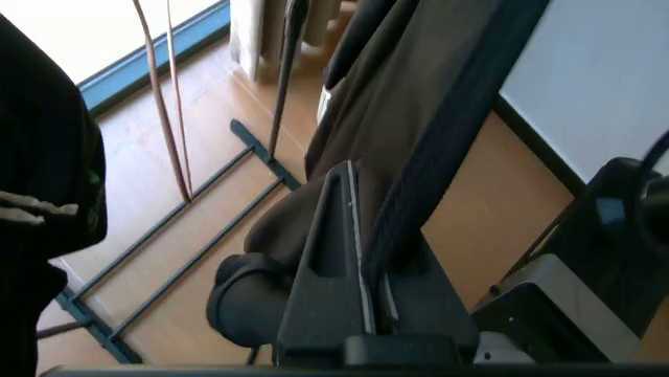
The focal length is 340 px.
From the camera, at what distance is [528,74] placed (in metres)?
1.306

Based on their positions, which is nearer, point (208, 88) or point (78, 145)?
point (78, 145)

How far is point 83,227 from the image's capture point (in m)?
0.478

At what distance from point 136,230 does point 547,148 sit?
160.2cm

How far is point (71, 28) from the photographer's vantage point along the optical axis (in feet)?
3.604

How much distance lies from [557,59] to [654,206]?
39.64 inches

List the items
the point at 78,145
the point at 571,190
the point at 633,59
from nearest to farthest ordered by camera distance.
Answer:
the point at 78,145 < the point at 633,59 < the point at 571,190

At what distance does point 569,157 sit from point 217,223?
1.416 meters

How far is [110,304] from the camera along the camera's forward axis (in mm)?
1014

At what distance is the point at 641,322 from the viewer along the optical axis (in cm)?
40.4

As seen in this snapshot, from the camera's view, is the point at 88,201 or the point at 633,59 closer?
the point at 88,201

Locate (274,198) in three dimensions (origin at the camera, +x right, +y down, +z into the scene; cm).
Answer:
(-19.7, 3.3, 119.9)

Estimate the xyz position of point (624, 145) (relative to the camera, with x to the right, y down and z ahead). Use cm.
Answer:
(106.3, -15.8, 121.8)

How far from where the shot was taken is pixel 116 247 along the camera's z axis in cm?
105.5

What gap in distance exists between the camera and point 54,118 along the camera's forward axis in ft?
1.284

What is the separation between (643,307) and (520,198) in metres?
1.088

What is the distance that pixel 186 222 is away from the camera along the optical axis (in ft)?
3.656

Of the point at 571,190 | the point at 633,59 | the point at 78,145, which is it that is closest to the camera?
the point at 78,145

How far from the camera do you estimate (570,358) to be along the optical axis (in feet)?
1.287

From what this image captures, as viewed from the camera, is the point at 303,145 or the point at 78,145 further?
the point at 303,145

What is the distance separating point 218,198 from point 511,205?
45.26 inches

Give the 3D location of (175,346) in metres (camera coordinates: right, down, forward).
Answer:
(-0.469, 0.475, 1.024)

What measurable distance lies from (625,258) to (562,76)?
41.06 inches
